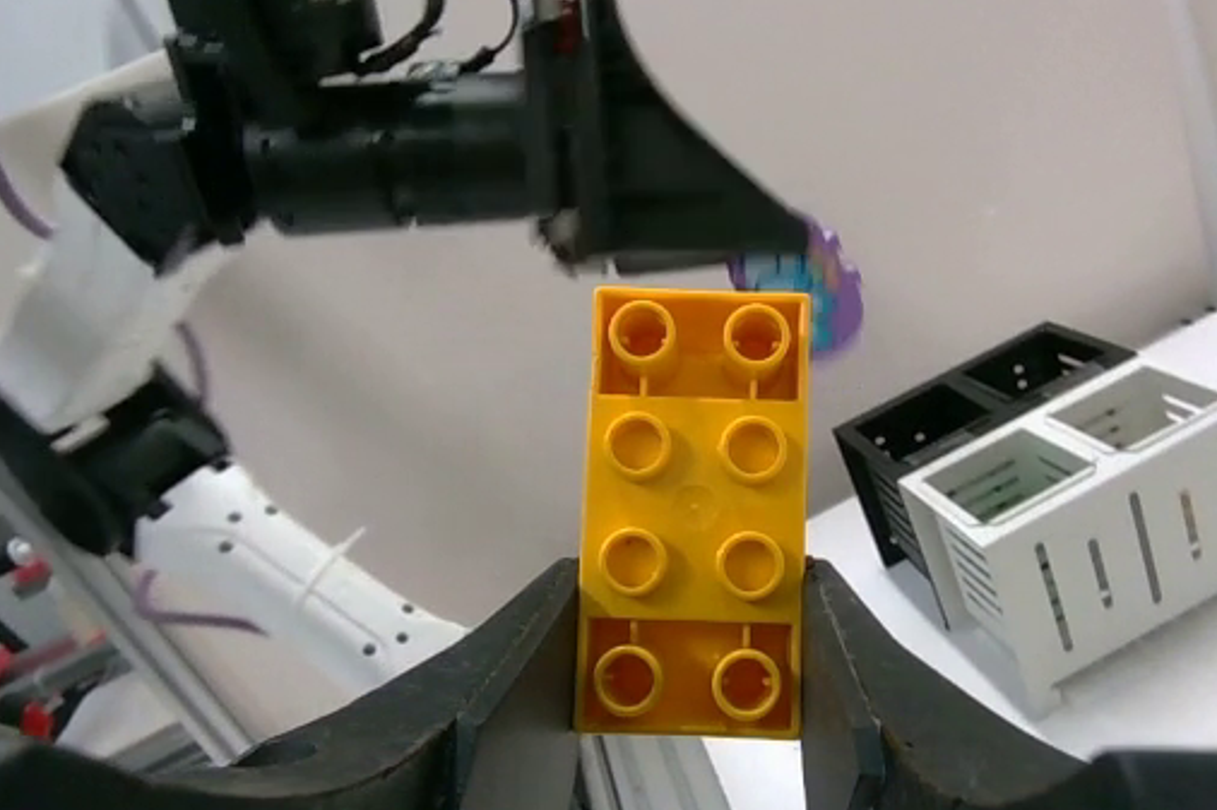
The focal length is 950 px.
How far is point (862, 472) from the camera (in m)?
0.70
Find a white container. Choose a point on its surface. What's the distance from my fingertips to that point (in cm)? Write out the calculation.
Where the fingertips would meet: pixel (690, 581), depth ≈ 14.9 cm
White container: pixel (1126, 501), depth ≈ 52.3 cm
Forward = object depth − fingertip depth = 52.3 − 14.9 = 37.4 cm
Right of the fingertips ≈ 22.7 cm
Down from the fingertips ≈ 0.4 cm
Total distance = √(forward² + right² + down²) = √(37.4² + 22.7² + 0.4²) = 43.8 cm
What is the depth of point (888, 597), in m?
0.71
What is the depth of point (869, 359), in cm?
88.8
